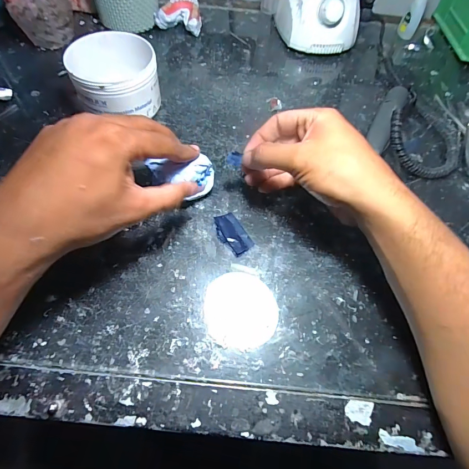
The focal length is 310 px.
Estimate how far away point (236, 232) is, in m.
0.293
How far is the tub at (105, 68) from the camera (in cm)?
34.5
